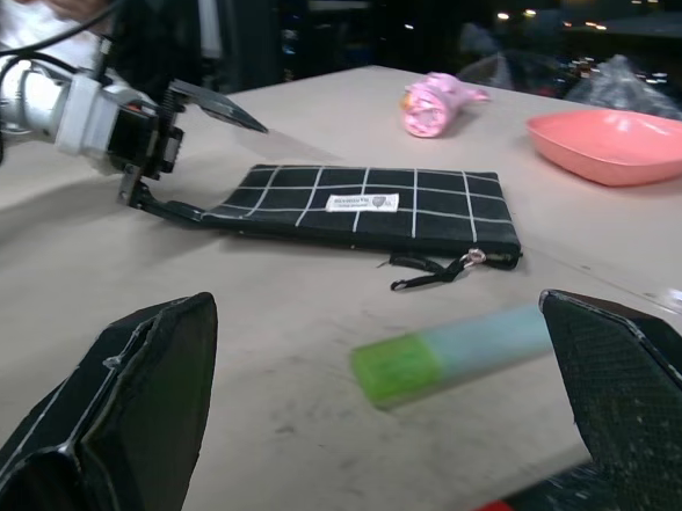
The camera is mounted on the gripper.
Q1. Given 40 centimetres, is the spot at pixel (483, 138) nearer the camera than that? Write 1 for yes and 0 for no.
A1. 0

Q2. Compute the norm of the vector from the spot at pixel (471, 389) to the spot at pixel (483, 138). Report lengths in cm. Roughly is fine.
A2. Somewhere around 37 centimetres.

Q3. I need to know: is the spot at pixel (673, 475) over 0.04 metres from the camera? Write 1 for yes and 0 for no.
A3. 1

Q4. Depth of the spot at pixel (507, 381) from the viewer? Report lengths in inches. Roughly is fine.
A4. The depth is 8 inches.

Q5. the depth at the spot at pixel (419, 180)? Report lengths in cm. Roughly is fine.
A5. About 37 centimetres from the camera.

